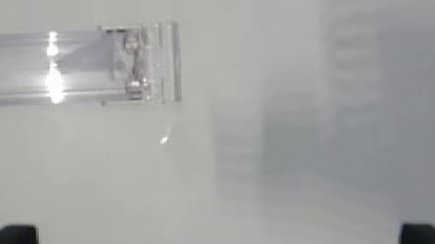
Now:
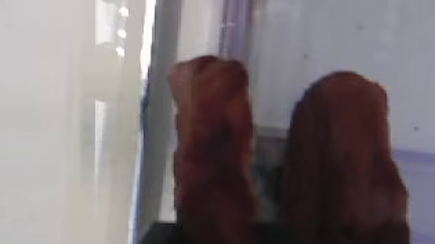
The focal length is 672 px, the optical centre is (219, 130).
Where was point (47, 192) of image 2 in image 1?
out of view
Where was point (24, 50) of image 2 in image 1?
out of view
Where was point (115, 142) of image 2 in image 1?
out of view
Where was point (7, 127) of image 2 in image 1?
out of view
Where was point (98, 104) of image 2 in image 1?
out of view
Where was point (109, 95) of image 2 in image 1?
out of view
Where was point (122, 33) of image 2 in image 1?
out of view
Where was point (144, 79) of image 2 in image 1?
out of view
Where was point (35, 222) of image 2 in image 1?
out of view
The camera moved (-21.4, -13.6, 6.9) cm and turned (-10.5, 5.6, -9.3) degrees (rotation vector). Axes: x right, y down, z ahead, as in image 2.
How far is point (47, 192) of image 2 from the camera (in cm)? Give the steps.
Match in image 1: out of view, so can't triangulate
Estimated depth ≈ 23.2 cm
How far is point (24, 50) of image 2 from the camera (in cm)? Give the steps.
Match in image 1: out of view, so can't triangulate
Estimated depth ≈ 22.0 cm
